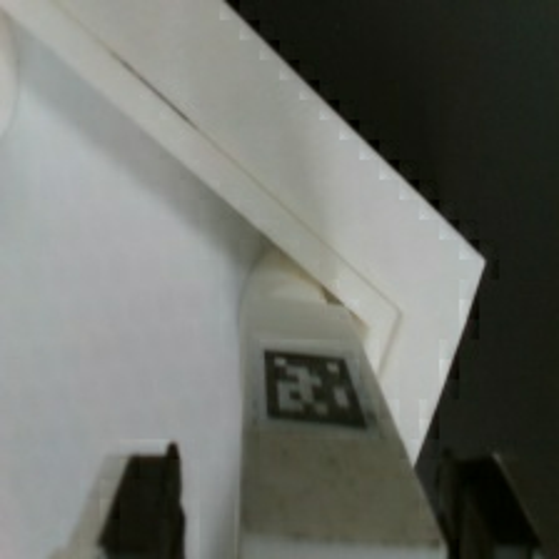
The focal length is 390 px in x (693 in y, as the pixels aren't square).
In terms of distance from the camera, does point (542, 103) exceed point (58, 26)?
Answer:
yes
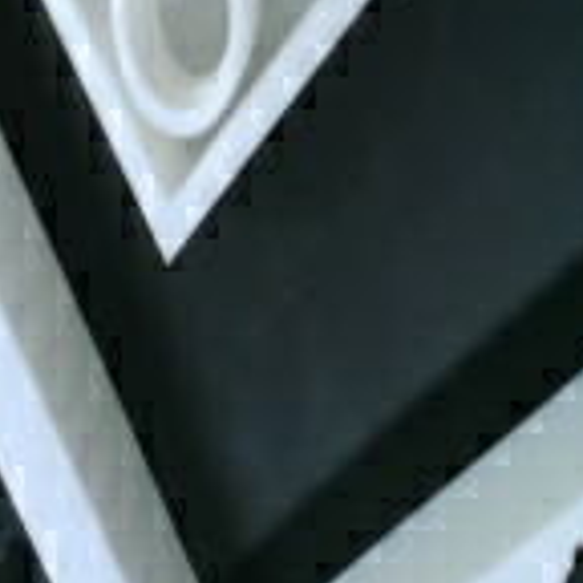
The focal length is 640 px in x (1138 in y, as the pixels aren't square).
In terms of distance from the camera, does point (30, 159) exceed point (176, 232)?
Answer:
yes
